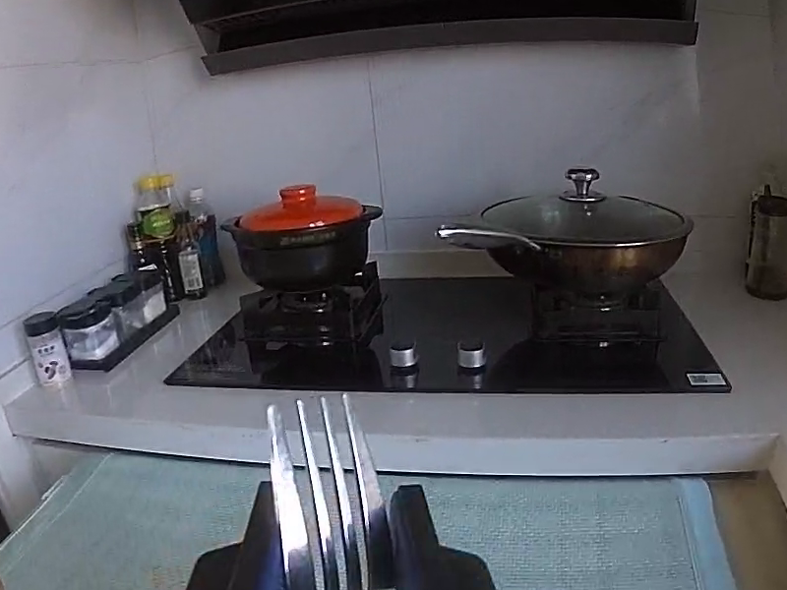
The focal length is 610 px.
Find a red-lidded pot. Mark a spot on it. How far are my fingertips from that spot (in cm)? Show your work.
Where the fingertips would meet: pixel (342, 505), depth ≈ 12.9 cm
Red-lidded pot: pixel (304, 240), depth ≈ 84.9 cm
Ahead = object depth - fingertip depth = 84.9 - 12.9 = 72.0 cm
Right of the fingertips ≈ -4.8 cm
Down from the fingertips ≈ -17.6 cm
Total distance = √(ahead² + right² + down²) = √(72.0² + (-4.8)² + (-17.6)²) = 74.3 cm
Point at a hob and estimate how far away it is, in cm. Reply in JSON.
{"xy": [446, 347], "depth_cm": 82.5}
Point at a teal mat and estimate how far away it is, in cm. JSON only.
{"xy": [583, 544], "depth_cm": 52.2}
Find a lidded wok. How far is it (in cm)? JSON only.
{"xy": [583, 240], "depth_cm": 68.7}
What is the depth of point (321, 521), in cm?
11.8
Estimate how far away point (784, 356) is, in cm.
66.9
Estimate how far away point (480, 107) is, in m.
1.022
